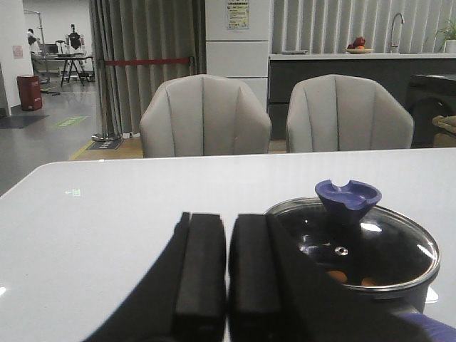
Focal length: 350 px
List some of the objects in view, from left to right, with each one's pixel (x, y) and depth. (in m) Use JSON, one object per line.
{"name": "beige chair", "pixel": [198, 115], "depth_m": 1.378}
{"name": "beige chair", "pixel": [327, 112], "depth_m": 1.390}

